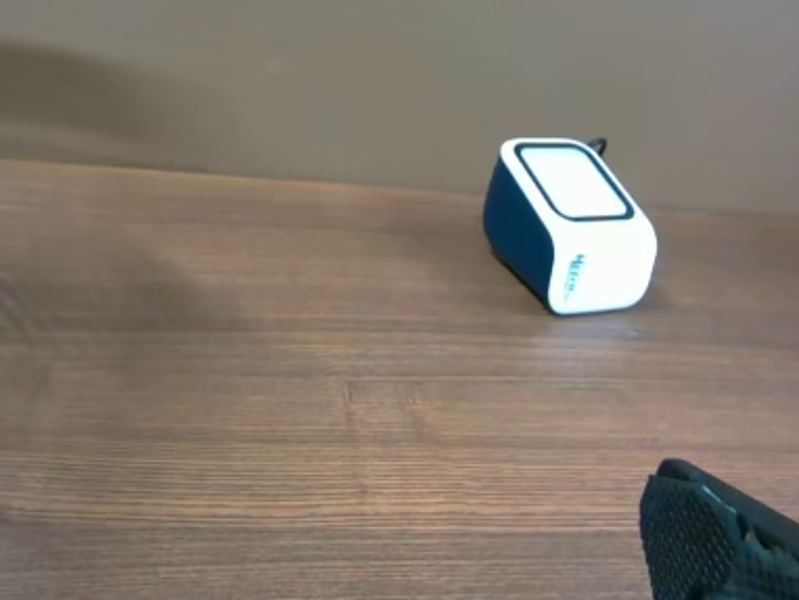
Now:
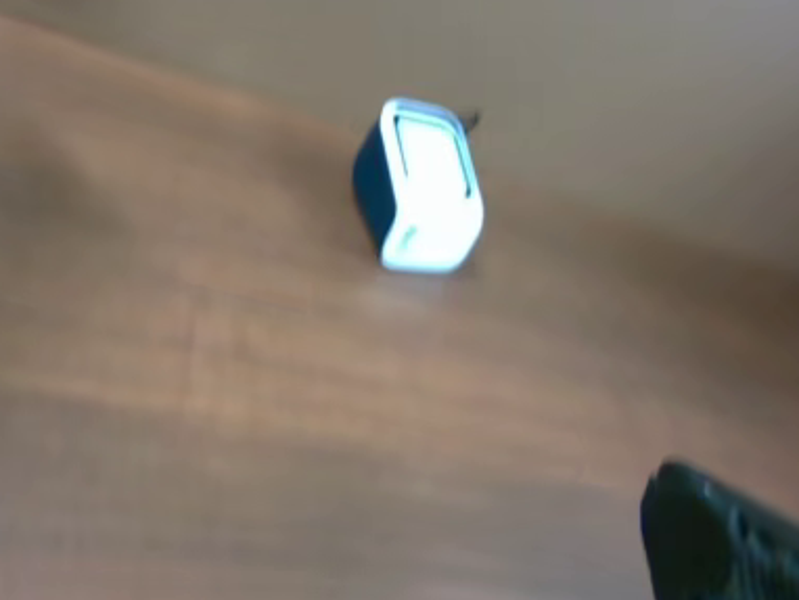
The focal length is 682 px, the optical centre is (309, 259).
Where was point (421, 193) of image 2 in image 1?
[574, 220]
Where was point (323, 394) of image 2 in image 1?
[532, 468]
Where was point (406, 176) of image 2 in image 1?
[551, 205]
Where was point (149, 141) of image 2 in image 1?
[256, 242]
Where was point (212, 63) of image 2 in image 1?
[304, 155]
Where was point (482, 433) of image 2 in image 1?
[757, 484]
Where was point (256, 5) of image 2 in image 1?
[336, 81]
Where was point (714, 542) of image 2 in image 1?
on the gripper
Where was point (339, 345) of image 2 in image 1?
[532, 409]
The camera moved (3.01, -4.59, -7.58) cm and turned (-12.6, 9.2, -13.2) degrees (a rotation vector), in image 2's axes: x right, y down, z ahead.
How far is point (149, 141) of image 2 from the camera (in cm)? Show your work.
Same point in image 1: (256, 242)
Lens distortion: small
Without the rotation = (256, 242) rotated by (12.6, -9.2, 13.2) degrees = (164, 62)
Parallax in y = 62 - 141 = -79 px
Pixels from centre = 62 - 259 = -197 px
Depth = (focal length * move down - pixels from centre * move ahead) / parallax = (682 * (-4.59) - (-197) * (-7.58)) / (-79) = (-3130.38 - 1493.26) / (-79) = -4623.64 / (-79) = 58.5 cm
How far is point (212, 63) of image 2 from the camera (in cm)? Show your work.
Same point in image 1: (304, 155)
Lens distortion: small
Without the rotation = (304, 155) rotated by (12.6, -9.2, 13.2) degrees = (234, -19)
Parallax in y = -19 - 63 = -82 px
Pixels from centre = -19 - 259 = -278 px
Depth = (focal length * move down - pixels from centre * move ahead) / parallax = (682 * (-4.59) - (-278) * (-7.58)) / (-82) = (-3130.38 - 2107.24) / (-82) = -5237.62 / (-82) = 63.9 cm
